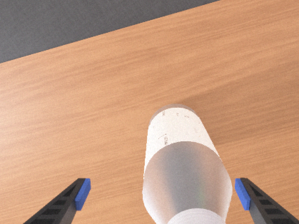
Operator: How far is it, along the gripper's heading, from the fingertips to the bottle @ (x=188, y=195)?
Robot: Around 9 millimetres to go.
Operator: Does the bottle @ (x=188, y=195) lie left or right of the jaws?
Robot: right
